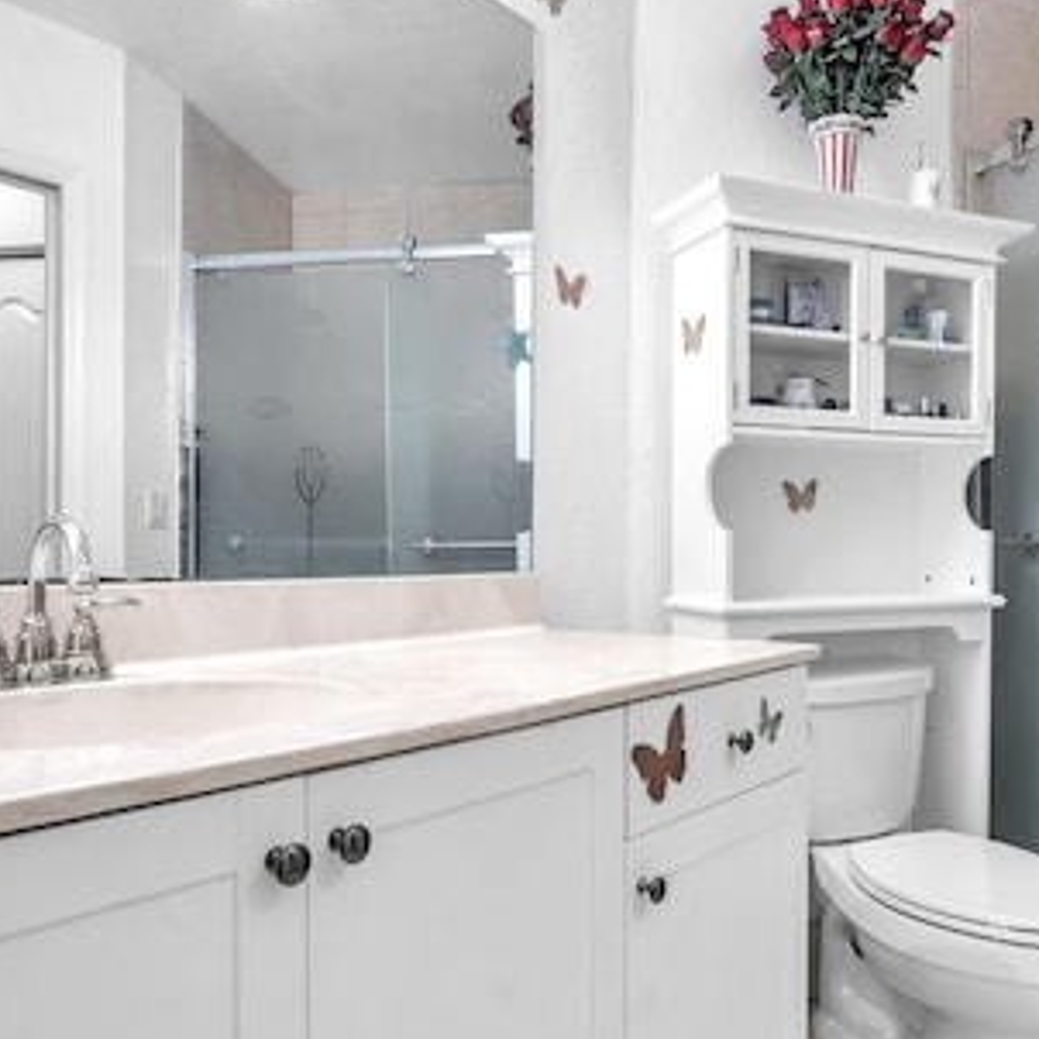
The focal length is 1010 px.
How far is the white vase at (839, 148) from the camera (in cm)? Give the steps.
Edge pixels: (839, 113), (839, 194)
Actual size ≈ 15.3 cm
Size in pixels = 194 − 113 = 81 px
Distance from the camera = focal length × actual size ÷ size in pixels = 1010 × 15.3 ÷ 81 = 190.8 cm
